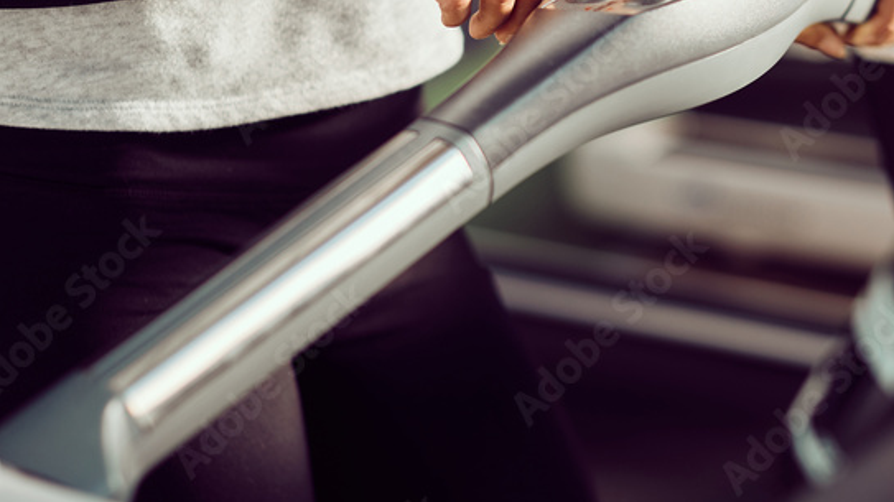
The real-world width of the silver metal tube at [249, 313] is close to 1.9 inches.
Seen from the camera, the silver metal tube at [249, 313] lies at a depth of 39.0 inches.
